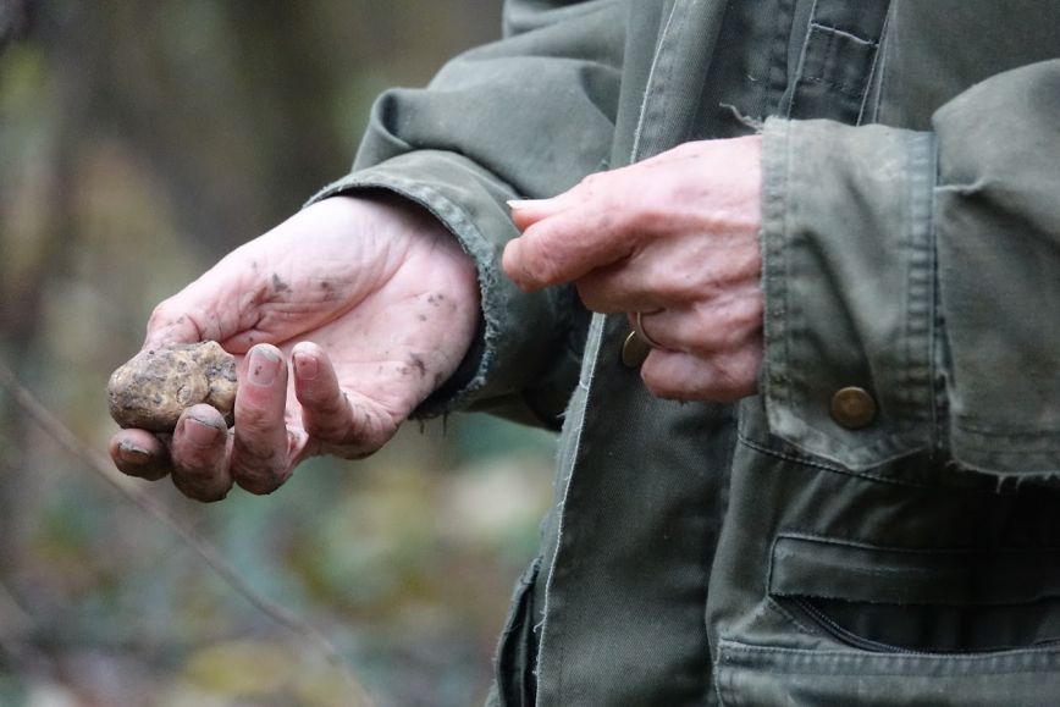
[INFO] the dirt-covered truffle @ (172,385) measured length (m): 0.05
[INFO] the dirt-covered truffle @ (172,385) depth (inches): 30
